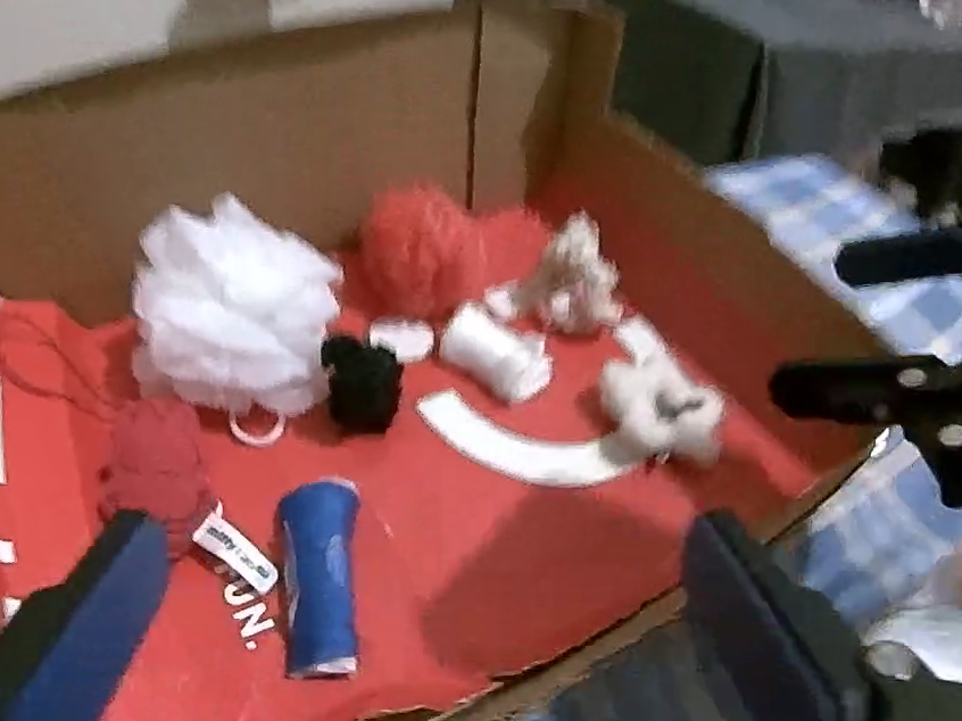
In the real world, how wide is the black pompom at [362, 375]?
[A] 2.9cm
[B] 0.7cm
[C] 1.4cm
[A] 2.9cm
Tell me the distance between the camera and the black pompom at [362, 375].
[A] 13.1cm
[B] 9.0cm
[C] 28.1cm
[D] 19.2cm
[C] 28.1cm
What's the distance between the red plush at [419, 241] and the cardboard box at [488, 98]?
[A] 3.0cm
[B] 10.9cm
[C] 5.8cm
[B] 10.9cm
